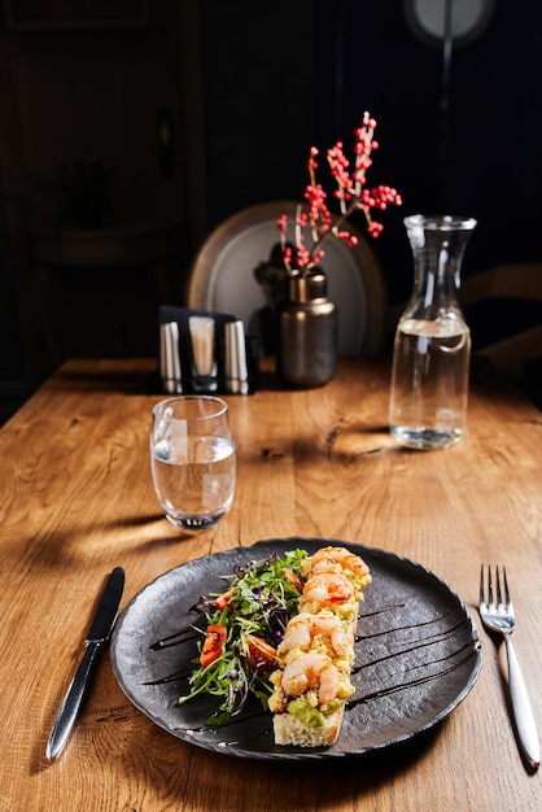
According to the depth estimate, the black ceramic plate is 897 mm from the camera.
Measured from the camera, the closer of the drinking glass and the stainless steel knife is the stainless steel knife.
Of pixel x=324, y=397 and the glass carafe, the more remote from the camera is pixel x=324, y=397.
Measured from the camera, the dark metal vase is 1490 mm away.
